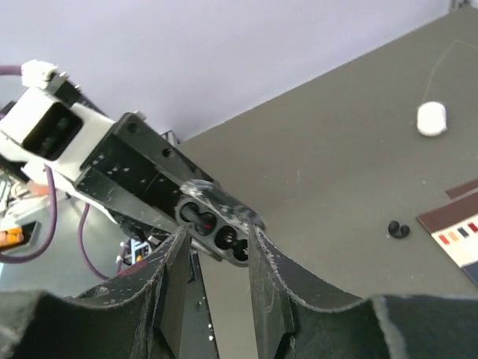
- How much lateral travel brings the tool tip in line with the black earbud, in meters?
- right: 0.25 metres
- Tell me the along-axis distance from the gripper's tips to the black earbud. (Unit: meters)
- 0.15 metres
